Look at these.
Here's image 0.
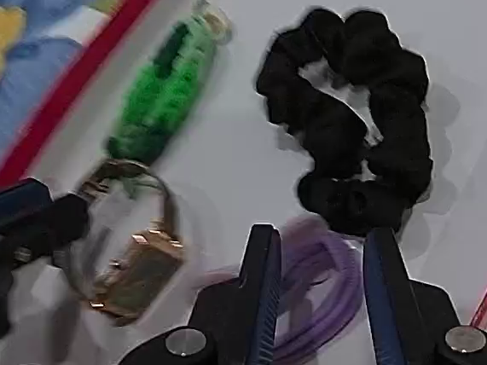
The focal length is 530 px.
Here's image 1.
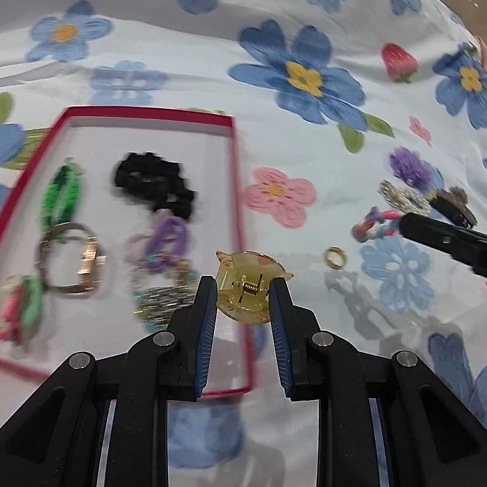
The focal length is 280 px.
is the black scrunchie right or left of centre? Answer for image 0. right
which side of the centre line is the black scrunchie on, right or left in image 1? left
